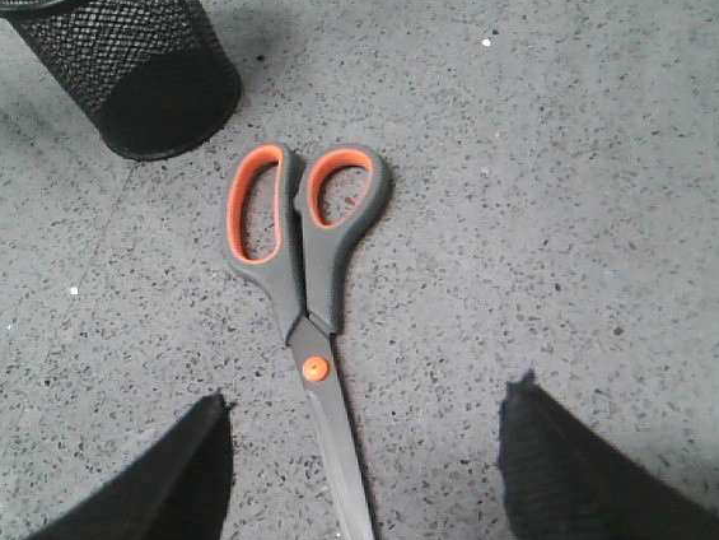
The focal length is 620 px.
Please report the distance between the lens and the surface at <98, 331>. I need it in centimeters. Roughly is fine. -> I'd say 28 cm.
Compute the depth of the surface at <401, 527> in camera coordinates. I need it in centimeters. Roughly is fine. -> I'd say 21 cm.
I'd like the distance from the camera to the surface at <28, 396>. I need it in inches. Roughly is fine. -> Depth: 11 in.
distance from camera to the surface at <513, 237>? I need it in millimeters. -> I'd say 256 mm.
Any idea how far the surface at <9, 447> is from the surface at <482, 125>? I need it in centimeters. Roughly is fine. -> approx 25 cm
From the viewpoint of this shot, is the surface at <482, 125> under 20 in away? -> Yes
